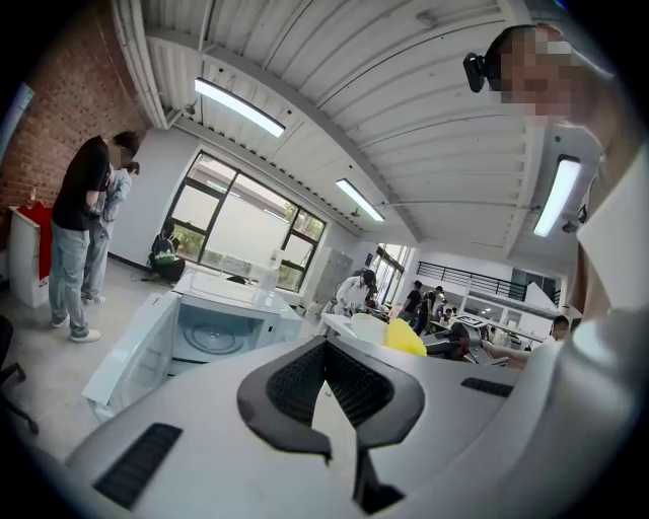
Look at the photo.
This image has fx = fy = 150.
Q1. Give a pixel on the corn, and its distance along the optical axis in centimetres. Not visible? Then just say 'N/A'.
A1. N/A

